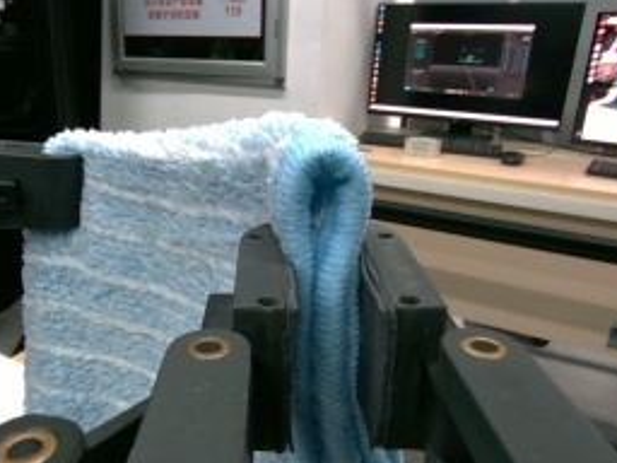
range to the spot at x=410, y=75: 1.8 m
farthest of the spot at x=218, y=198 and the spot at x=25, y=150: the spot at x=25, y=150
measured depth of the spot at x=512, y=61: 1.6 m
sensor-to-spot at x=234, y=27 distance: 1.5 m
